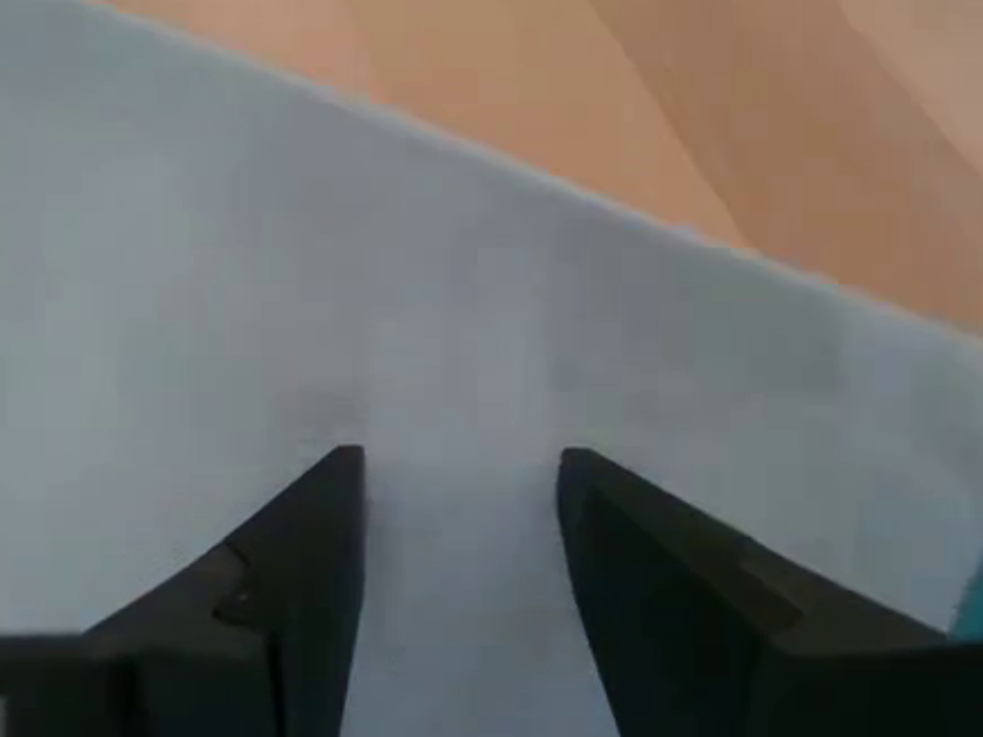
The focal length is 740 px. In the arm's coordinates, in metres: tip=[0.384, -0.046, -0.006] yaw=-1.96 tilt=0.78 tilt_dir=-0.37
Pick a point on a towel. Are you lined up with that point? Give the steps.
Towel: at (452, 411)
Spot straight below the gripper: (471, 496)
Gap right in the image ~ -0.002 m
Gap up in the image ~ 0.013 m
Image right, in the arm's axes = (cos(yaw), sin(yaw)) = (cos(-1.96), sin(-1.96)) = (-0.379, -0.925)
Image up, in the arm's axes = (-sin(yaw), cos(yaw)) = (0.925, -0.379)
Move = gap right * image right + gap up * image up = -0.002 * (-0.379, -0.925) + 0.013 * (0.925, -0.379) = (0.013, -0.003) m
Goal = tip + move = (0.384, -0.046) + (0.013, -0.003) = (0.397, -0.049) m
Length of the move = sqrt(0.013**2 + (-0.003)**2) = 0.013 m
Lined up (within 0.02 m)? 0.013 < 0.02, so yes
